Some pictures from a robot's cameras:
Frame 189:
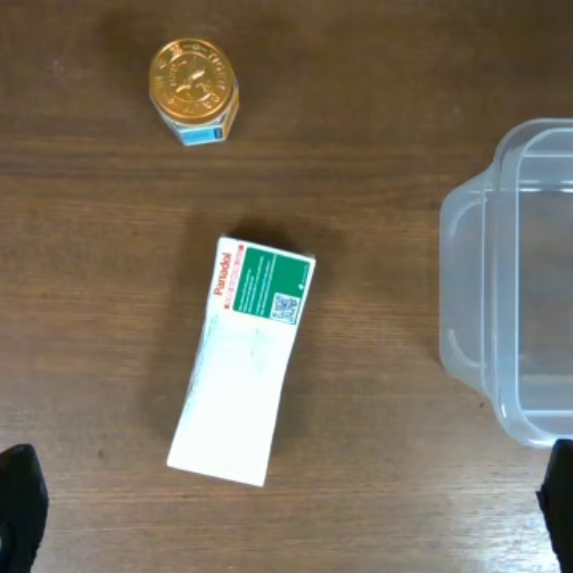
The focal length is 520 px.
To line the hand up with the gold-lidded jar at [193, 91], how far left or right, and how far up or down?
50 millimetres left, then 48 millimetres up.

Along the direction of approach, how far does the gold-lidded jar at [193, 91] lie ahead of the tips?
Approx. 186 millimetres.

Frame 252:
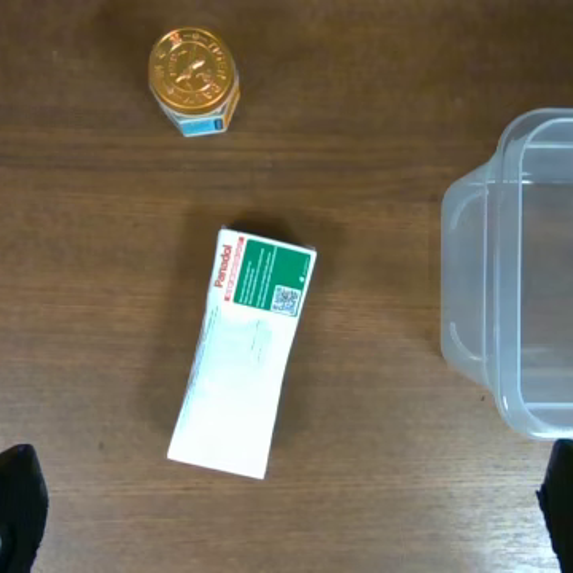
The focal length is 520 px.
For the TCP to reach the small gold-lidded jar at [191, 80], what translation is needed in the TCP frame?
50 millimetres left, then 53 millimetres up, then 186 millimetres forward.

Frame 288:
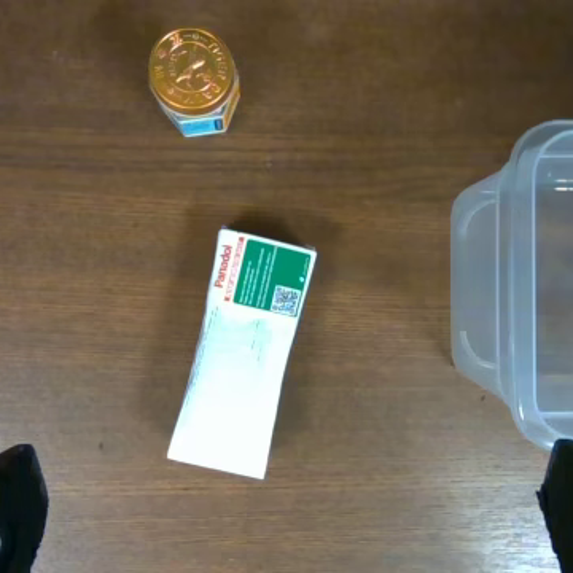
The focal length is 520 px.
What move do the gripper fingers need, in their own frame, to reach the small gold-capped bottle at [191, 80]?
50 millimetres left, then 53 millimetres up, then 186 millimetres forward.

